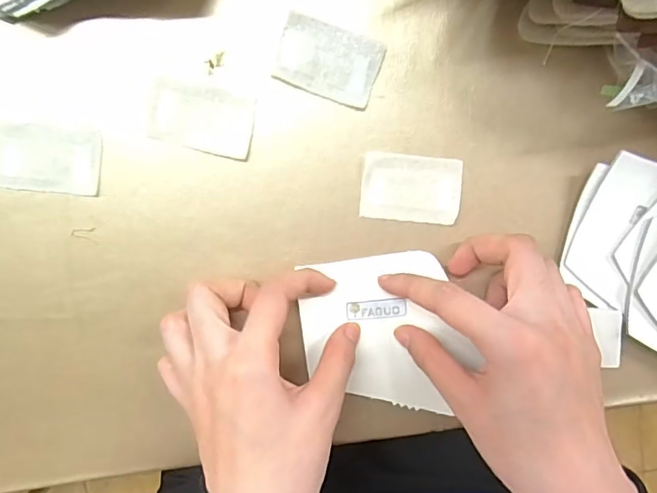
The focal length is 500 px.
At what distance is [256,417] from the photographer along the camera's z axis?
0.23 m

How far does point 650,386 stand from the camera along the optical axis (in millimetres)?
297

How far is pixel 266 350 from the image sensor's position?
0.792 ft

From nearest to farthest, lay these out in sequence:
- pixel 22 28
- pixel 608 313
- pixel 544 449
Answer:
pixel 544 449
pixel 22 28
pixel 608 313

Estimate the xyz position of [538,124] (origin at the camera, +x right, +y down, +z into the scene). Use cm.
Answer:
(11.5, -6.7, 27.7)

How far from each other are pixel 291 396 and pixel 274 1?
0.20m

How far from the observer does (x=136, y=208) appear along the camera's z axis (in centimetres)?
27.7

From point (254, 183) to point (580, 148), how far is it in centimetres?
18.2

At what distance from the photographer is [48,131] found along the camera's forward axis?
268mm

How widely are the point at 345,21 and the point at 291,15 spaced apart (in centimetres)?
2.9

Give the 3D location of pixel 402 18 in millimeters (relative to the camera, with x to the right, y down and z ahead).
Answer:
(39, -120, 268)

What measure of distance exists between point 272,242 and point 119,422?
0.456 feet

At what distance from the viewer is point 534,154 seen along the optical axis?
280 millimetres

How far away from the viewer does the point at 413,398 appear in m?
0.29

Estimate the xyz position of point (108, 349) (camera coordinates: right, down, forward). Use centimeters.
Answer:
(-12.6, 5.9, 28.8)

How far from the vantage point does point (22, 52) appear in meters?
0.26

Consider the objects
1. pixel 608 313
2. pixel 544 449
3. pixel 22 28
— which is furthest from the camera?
pixel 608 313

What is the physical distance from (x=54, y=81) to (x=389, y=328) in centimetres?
22.4

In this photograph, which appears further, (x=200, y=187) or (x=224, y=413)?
(x=200, y=187)

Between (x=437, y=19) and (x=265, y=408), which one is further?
(x=437, y=19)

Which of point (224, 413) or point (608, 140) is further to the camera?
point (608, 140)

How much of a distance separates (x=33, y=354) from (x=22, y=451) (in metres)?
0.06

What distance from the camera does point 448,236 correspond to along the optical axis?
28.4cm
